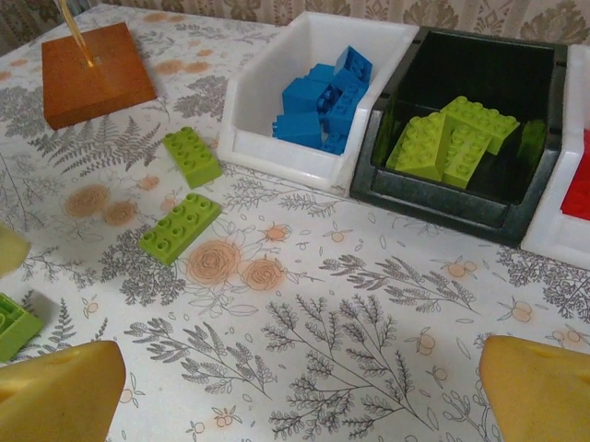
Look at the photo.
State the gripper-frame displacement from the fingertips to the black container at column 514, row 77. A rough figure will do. right: 19 centimetres, up: 5 centimetres and forward: 27 centimetres
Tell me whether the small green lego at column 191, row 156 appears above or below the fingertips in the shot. above
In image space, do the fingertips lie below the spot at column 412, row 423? no
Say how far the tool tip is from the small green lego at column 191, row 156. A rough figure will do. 27 centimetres
